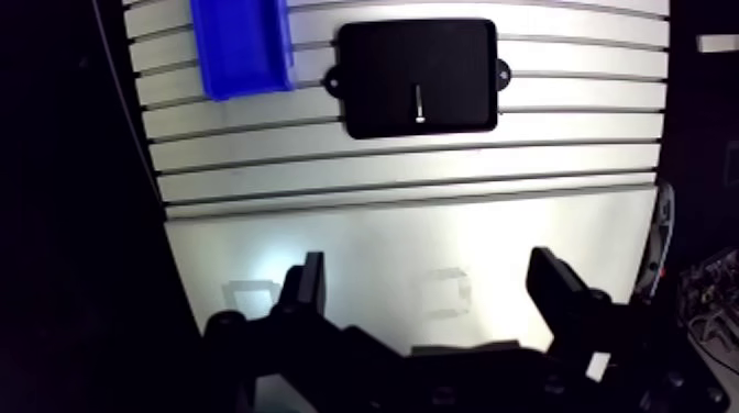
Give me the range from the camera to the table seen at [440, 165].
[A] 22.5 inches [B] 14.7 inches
A
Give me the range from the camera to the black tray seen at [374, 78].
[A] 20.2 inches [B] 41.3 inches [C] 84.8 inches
A
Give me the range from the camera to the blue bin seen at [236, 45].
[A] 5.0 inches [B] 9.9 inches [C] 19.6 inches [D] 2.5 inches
C
